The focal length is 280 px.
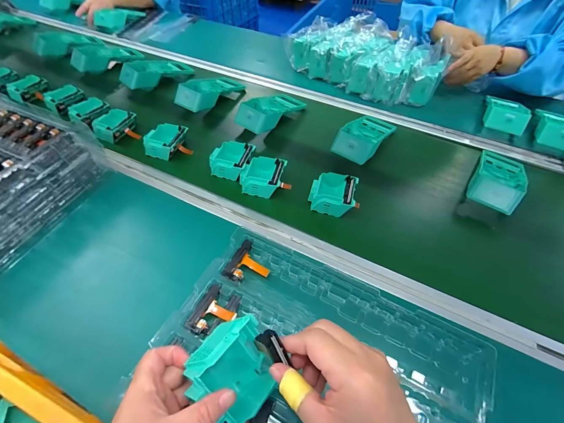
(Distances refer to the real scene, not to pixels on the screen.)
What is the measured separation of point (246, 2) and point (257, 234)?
254.4 centimetres

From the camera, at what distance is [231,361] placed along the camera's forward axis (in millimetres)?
277

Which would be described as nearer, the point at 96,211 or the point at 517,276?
the point at 96,211

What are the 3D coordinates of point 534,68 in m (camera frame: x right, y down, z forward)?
(0.647, -0.366, 0.726)

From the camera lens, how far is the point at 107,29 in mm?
1028

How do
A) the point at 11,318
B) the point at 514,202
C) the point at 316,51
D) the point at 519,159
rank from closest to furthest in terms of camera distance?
the point at 11,318 → the point at 514,202 → the point at 519,159 → the point at 316,51

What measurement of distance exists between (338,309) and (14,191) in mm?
511

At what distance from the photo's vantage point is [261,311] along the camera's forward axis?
0.394m

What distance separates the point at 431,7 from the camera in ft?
2.933

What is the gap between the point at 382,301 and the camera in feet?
1.292

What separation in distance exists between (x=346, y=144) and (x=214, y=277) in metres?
0.377

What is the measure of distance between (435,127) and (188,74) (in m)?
0.709

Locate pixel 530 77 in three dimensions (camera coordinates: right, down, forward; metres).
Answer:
(0.652, -0.352, 0.745)

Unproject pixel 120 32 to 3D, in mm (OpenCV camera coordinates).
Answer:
(-589, -655, 1035)

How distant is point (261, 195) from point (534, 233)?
0.655 meters

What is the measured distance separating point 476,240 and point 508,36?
0.636 metres

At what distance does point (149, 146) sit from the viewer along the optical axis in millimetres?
593

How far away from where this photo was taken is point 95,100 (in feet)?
2.255

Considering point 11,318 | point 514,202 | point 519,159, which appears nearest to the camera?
point 11,318

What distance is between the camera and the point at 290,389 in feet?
0.698

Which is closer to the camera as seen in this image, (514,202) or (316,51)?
(514,202)

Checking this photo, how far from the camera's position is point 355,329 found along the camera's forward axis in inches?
15.49
